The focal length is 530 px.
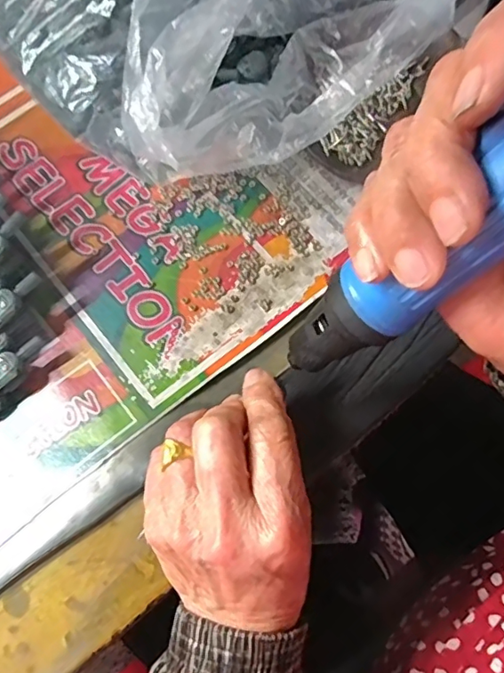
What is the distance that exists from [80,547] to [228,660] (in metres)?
0.099

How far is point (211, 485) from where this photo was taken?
0.203 meters

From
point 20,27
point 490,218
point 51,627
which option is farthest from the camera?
point 20,27

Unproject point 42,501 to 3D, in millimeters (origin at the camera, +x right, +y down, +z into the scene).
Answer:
(-109, 89, 269)

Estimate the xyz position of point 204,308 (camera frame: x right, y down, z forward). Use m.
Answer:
(-0.027, -0.012, 0.309)

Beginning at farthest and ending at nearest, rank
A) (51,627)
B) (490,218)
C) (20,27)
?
1. (20,27)
2. (51,627)
3. (490,218)

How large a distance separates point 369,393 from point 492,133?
0.157m

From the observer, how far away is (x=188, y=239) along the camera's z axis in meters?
0.326

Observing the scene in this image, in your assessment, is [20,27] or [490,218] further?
[20,27]

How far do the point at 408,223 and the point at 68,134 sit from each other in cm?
27.1

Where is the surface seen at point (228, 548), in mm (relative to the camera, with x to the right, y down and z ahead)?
(-9, 84, 194)

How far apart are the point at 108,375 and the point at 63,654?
0.144m

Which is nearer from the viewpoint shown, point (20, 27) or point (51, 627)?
point (51, 627)

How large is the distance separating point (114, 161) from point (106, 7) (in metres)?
0.080

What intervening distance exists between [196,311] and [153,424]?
7.0 cm

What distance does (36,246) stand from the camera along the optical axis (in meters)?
0.332

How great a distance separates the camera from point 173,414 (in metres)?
0.282

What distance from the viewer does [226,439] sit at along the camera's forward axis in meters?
0.206

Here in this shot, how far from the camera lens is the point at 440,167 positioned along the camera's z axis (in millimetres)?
146

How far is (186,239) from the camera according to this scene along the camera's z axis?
0.326 metres

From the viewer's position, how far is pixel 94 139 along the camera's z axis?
342 millimetres

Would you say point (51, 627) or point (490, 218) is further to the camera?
point (51, 627)

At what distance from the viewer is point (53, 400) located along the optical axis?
0.967ft
